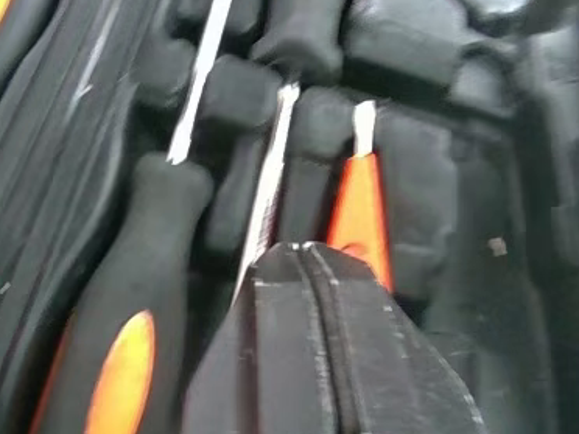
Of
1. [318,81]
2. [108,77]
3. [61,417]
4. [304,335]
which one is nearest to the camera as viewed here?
[304,335]

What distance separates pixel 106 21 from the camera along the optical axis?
0.466ft

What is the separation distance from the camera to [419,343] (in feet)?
0.223

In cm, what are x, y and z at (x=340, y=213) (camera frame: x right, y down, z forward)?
(1.1, -0.1, 14.3)

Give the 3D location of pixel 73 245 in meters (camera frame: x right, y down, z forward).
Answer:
(-0.042, 0.005, 0.117)

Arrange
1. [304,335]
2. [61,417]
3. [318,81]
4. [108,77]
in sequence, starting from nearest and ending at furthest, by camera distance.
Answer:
[304,335], [61,417], [108,77], [318,81]

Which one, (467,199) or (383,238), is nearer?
(383,238)

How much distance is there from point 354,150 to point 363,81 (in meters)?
0.036

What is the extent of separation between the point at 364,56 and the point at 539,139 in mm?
55

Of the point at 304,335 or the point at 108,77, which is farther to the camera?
the point at 108,77

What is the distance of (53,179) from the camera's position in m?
0.116

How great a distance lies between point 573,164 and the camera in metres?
0.171

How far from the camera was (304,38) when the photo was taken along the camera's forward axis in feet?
0.527

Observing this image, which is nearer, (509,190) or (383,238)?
(383,238)

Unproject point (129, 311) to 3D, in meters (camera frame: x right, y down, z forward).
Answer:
(-0.029, 0.017, 0.111)

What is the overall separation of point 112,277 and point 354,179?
0.062 m

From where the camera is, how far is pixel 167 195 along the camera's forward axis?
0.128 metres

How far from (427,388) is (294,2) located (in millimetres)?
132

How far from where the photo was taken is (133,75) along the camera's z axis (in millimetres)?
142

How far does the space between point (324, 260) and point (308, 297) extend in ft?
0.042

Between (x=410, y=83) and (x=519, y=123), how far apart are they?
3.6cm

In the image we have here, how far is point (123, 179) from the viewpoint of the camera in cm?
13.0

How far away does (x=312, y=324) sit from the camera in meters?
0.068
